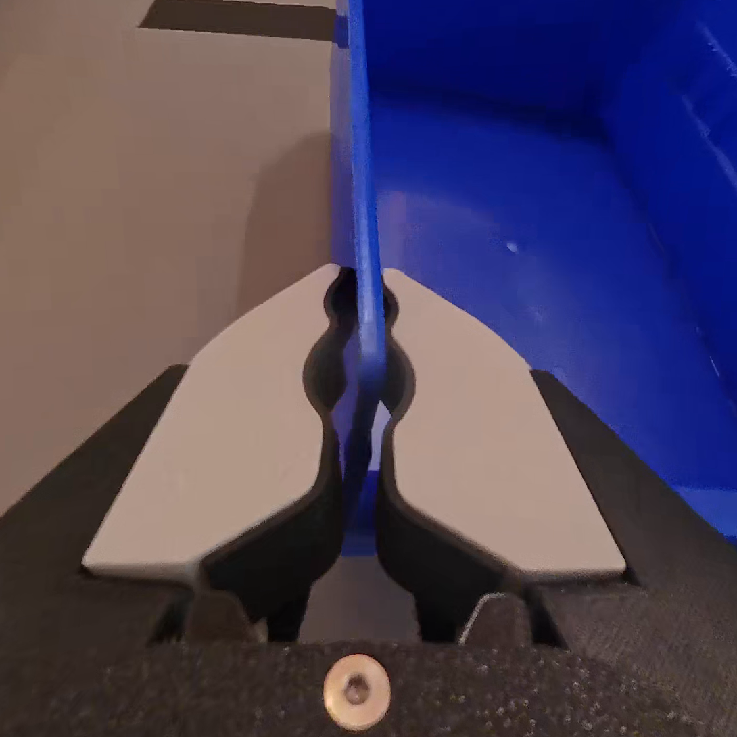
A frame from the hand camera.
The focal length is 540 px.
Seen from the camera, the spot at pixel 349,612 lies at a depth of 20.5 cm.
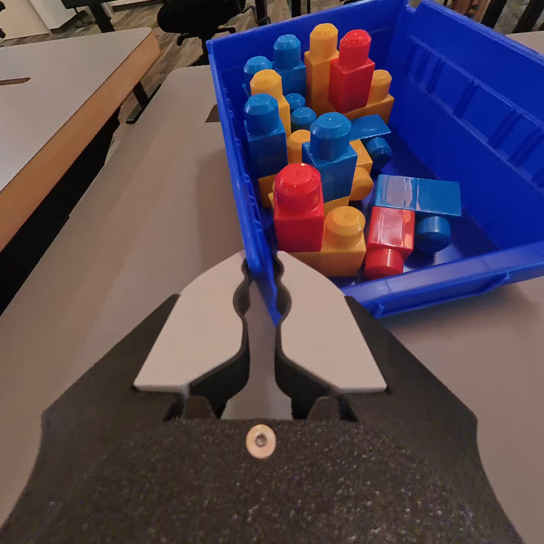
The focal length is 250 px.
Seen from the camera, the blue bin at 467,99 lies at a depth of 20.9 cm.
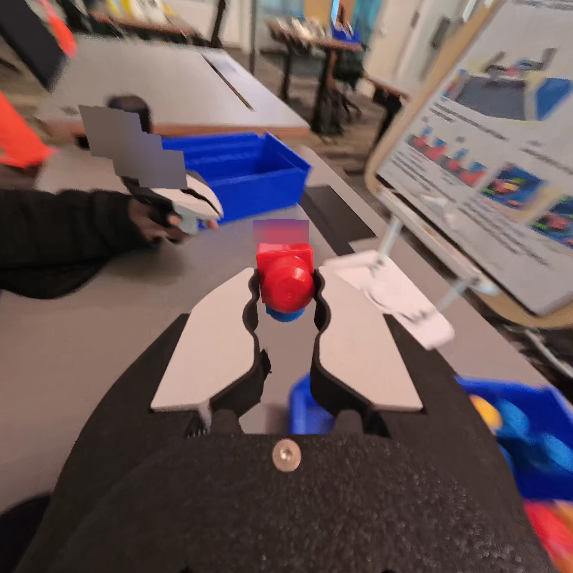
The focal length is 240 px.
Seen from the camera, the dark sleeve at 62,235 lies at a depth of 36.4 cm.
